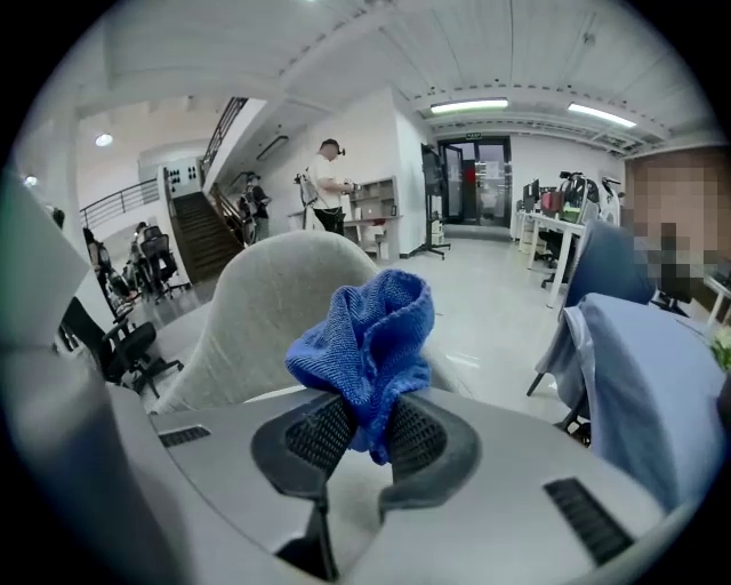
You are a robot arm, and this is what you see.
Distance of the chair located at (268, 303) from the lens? 26 centimetres
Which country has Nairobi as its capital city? Nairobi is the capital city of Kenya.
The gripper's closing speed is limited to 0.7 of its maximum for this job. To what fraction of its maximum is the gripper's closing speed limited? The closing speed is limited to 0.7 of its maximum.
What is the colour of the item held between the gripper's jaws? The item held between the jaws is blue.
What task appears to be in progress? Picking up or moving a cloth
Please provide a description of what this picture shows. A fisheye view from a gripper shows its jaws holding a piece of fabric in front of an upholstered chair, with people, desks, chairs and a staircase in a bright office behind.
